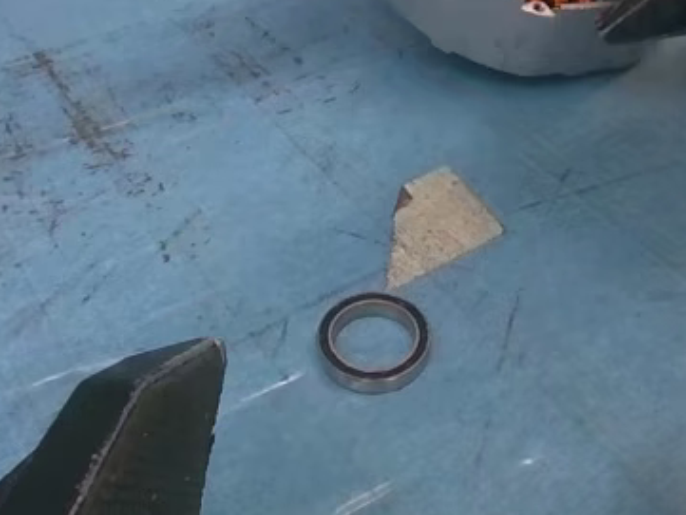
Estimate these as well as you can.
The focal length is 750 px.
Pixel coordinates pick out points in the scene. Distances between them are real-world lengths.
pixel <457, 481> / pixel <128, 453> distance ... 6 cm
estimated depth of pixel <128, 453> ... 7 cm
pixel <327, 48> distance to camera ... 21 cm
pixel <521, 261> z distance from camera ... 15 cm
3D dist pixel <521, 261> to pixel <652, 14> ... 6 cm
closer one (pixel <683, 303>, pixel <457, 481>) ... pixel <457, 481>
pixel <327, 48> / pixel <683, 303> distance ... 12 cm
